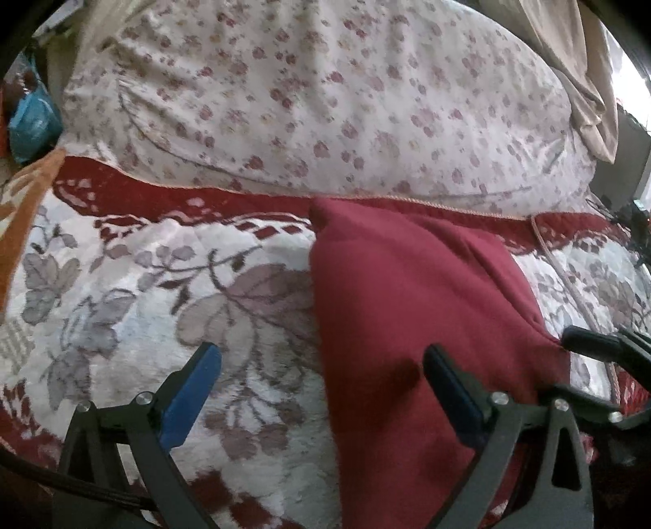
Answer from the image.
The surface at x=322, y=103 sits 0.36 m from the camera.
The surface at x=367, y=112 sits 0.37 m from the camera.
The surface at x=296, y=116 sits 0.36 m from the camera.
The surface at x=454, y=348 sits 0.13 m from the camera.
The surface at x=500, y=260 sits 0.18 m from the camera.
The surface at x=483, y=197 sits 0.42 m from the camera.
